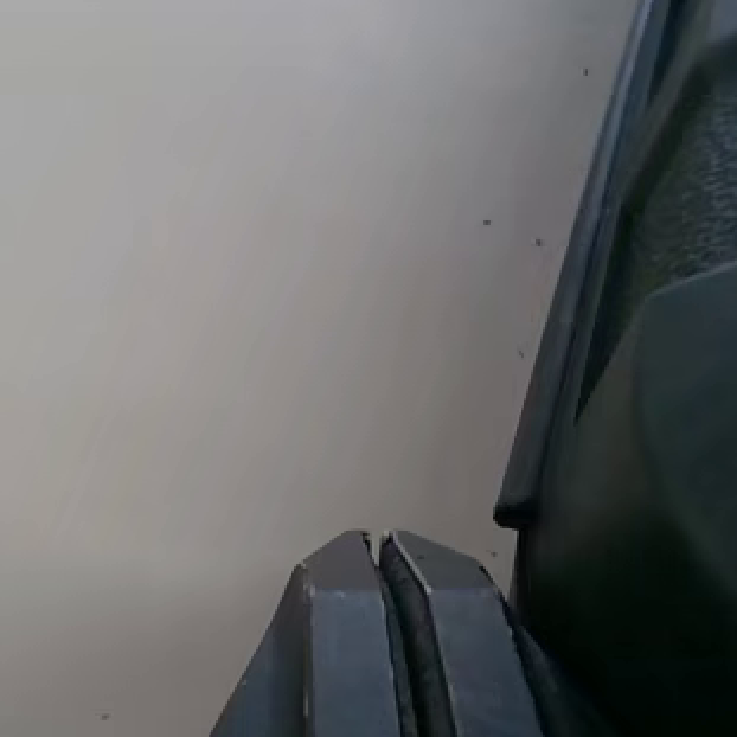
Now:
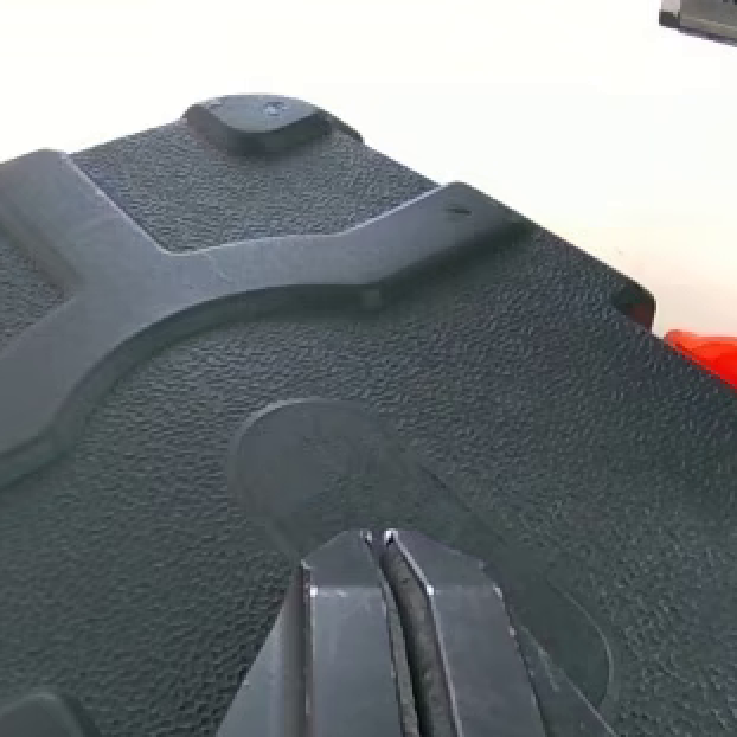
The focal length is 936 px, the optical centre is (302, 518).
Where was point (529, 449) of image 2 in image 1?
out of view
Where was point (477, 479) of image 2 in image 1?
out of view
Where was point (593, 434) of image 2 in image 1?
out of view
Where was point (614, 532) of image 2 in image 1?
out of view
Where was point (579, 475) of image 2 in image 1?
out of view
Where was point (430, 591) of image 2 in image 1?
moved
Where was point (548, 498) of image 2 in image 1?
out of view
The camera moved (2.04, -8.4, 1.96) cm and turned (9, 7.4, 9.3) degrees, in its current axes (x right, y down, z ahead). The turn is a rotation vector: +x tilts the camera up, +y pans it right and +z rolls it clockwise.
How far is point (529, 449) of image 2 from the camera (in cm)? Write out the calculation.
Same point in image 1: out of view, so can't triangulate
Depth by eye ≈ 12.8 cm
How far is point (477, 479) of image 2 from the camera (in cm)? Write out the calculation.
Same point in image 1: out of view, so can't triangulate
Depth by eye ≈ 12.4 cm
